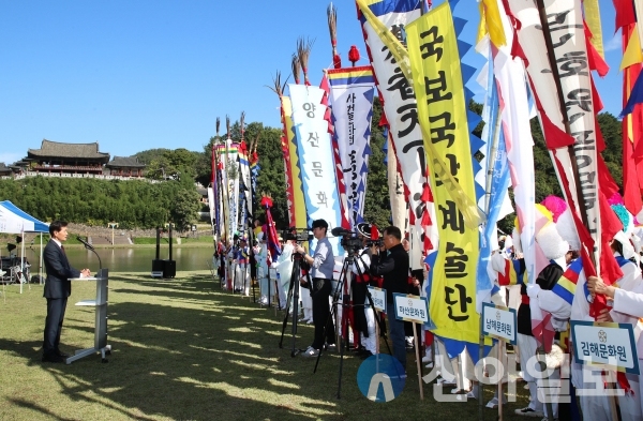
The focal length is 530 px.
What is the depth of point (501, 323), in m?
4.254
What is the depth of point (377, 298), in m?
5.805
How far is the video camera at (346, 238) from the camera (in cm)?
587.1
